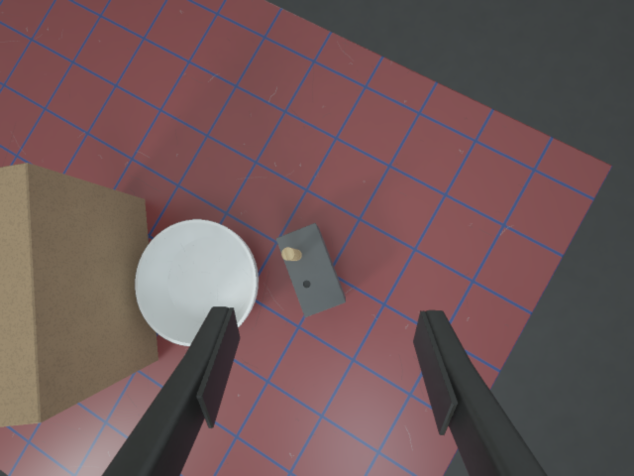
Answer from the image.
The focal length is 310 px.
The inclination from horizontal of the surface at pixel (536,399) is 0 degrees.
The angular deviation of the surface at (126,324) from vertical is 0 degrees.
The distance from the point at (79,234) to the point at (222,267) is 11.4 centimeters.
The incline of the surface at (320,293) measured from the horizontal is 0 degrees.
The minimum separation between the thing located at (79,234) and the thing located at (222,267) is 0.7 centimeters.
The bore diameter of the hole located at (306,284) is 0.6 centimeters.
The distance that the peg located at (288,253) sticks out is 3.9 centimeters.
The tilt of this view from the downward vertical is 7 degrees.
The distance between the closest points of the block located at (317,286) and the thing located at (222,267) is 2.7 centimeters.
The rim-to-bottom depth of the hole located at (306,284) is 0.4 centimeters.
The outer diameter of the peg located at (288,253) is 0.9 centimeters.
